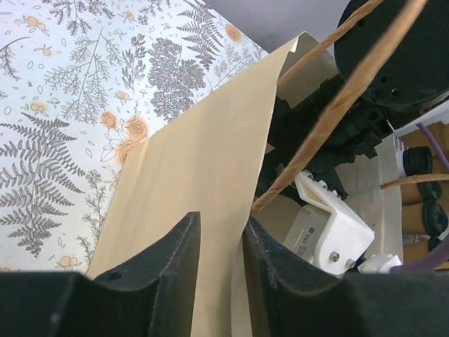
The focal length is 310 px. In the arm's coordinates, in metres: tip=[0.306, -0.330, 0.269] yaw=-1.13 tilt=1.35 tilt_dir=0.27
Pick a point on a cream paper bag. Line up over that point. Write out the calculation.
Cream paper bag: pixel (201, 163)
Going straight down, the gripper lands at: (88, 274)
Gap right in the image ≈ 0.013 m
Gap up in the image ≈ 0.054 m
Image right, in the arm's axes = (cos(yaw), sin(yaw)) = (cos(-1.13), sin(-1.13)) = (0.427, -0.904)
Image up, in the arm's axes = (-sin(yaw), cos(yaw)) = (0.904, 0.427)
Move = gap right × image right + gap up × image up = 0.013 × (0.427, -0.904) + 0.054 × (0.904, 0.427) = (0.054, 0.011) m
Goal = tip + move = (0.306, -0.330) + (0.054, 0.011) = (0.360, -0.319) m
Length of the move = √(0.054² + 0.011²) = 0.055 m
Already lined up (within 0.02 m)? 0.055 ≥ 0.02, so no
